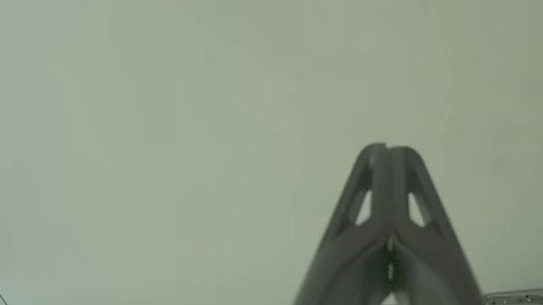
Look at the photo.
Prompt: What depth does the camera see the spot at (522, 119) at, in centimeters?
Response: 82.3 cm.

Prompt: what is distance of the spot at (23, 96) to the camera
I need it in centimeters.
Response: 88.5 cm.

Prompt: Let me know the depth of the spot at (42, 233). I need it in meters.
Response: 1.065 m.

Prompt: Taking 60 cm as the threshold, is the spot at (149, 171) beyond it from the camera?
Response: Yep.

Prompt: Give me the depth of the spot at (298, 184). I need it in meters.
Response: 0.948 m.

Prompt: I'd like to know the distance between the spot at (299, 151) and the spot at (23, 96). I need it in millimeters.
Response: 446 mm.

